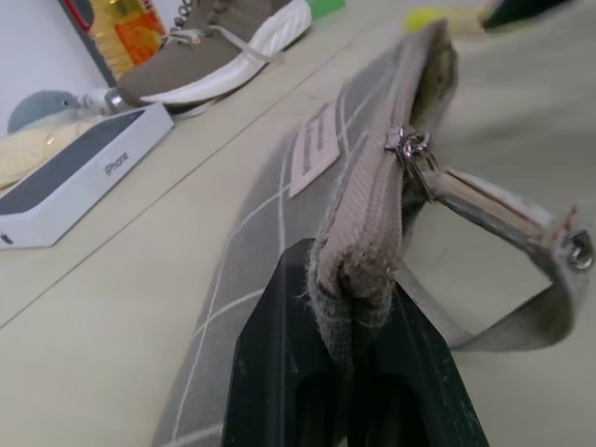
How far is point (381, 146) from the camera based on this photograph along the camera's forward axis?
8.2 cm

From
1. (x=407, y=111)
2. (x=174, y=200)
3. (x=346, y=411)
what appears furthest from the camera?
(x=174, y=200)

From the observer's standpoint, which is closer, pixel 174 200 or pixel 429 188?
pixel 429 188

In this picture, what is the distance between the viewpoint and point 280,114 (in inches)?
12.95

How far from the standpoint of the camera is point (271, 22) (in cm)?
45.7

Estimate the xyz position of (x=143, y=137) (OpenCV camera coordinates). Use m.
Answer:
(-0.140, -0.078, 0.363)

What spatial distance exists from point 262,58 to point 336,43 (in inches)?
3.22

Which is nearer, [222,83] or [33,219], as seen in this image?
[33,219]

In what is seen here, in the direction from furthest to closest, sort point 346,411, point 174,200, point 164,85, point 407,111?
point 164,85
point 174,200
point 407,111
point 346,411

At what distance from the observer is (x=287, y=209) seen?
15.5 cm

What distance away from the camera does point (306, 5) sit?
504 millimetres

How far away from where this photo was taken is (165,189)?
0.292 metres

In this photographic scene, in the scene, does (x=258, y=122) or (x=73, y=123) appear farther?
(x=73, y=123)

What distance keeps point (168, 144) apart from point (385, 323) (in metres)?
0.343

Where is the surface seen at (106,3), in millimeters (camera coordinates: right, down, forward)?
(-244, -280, 504)

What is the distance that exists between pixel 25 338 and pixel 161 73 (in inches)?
11.23

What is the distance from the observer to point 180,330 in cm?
16.9

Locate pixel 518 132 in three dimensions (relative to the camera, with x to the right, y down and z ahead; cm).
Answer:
(10.3, -4.3, 19.3)

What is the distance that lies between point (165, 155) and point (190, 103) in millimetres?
80

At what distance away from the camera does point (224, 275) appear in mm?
174

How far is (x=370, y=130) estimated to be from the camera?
0.087 m

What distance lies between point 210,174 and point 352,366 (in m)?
0.239

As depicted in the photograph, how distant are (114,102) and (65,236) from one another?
24.7 centimetres
